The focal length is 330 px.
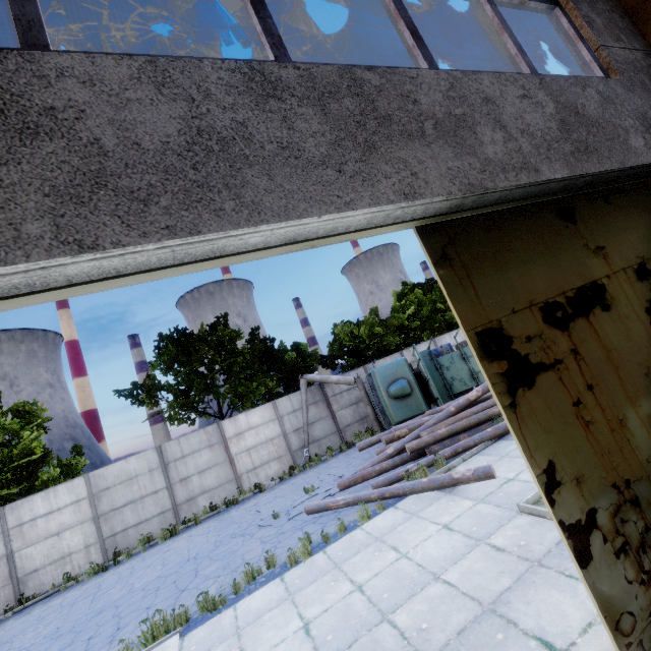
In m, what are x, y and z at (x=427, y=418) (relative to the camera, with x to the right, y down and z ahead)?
(3.75, 3.42, 11.95)

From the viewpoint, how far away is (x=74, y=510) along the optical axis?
13742 mm

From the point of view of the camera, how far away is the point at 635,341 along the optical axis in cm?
225

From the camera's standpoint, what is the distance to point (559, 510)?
164 centimetres

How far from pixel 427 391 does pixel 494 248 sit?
16.2 metres

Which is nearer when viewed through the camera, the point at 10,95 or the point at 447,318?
the point at 10,95

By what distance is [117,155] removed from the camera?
125 centimetres

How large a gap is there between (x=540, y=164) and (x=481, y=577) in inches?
212

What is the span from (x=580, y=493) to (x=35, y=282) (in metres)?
2.64

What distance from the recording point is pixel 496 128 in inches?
83.2

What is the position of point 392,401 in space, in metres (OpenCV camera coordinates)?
(3.14, 3.57, 15.34)

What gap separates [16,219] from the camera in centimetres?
107

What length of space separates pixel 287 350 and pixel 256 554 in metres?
14.5

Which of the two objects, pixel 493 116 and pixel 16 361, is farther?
pixel 16 361

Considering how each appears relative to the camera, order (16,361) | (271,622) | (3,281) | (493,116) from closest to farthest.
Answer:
(3,281) < (493,116) < (271,622) < (16,361)

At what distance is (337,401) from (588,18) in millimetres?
17176

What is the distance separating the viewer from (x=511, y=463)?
7.89 meters

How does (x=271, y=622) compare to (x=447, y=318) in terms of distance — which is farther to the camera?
(x=447, y=318)

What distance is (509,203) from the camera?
2186mm

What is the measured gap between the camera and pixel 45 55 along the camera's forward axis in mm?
1276

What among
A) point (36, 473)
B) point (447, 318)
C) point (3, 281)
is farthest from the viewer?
point (447, 318)

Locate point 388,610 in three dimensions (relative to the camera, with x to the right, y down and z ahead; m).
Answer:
(0.91, 4.17, 4.75)

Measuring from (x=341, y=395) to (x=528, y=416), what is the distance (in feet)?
57.0
